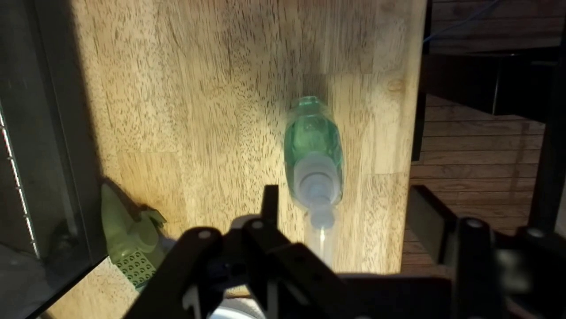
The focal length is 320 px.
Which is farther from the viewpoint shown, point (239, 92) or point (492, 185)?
point (492, 185)

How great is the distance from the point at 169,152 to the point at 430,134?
1103 millimetres

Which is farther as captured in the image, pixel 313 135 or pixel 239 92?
pixel 239 92

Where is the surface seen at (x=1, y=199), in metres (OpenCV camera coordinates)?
(-0.210, 0.027, 0.241)

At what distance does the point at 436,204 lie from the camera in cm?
13.9

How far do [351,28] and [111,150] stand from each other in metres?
0.257

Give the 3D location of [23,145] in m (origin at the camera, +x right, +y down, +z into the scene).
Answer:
(-0.201, -0.013, 0.249)

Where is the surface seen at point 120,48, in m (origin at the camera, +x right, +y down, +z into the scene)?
(-0.149, -0.103, 0.294)

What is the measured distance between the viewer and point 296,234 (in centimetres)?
34.5

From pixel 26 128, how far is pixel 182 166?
12.6cm

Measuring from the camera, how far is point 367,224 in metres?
0.339

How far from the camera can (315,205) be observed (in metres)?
0.159

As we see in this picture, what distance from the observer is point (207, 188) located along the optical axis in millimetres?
333

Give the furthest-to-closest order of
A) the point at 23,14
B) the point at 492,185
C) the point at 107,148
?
1. the point at 492,185
2. the point at 107,148
3. the point at 23,14

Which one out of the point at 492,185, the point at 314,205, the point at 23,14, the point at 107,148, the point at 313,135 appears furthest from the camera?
the point at 492,185

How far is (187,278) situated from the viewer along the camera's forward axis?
0.302 ft

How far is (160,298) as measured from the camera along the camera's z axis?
0.085 metres

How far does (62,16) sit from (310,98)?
22.0cm

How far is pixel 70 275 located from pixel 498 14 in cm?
129.1

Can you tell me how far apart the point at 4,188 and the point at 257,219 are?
0.758ft

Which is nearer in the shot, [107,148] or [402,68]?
[402,68]

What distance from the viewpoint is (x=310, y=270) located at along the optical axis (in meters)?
0.089

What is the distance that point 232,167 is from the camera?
12.78 inches
